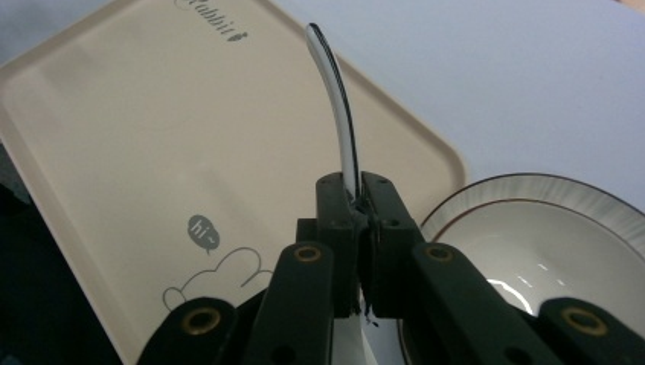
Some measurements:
the point at (432, 51) distance to camera	0.30m
the point at (589, 52) distance to camera	0.29m
the point at (622, 173) distance to camera	0.25m
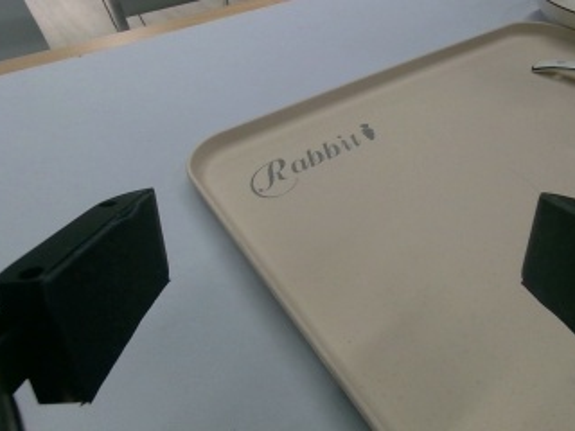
the point at (176, 367) distance to camera	0.17m
the point at (250, 67) distance to camera	0.36m
the point at (94, 61) distance to camera	0.39m
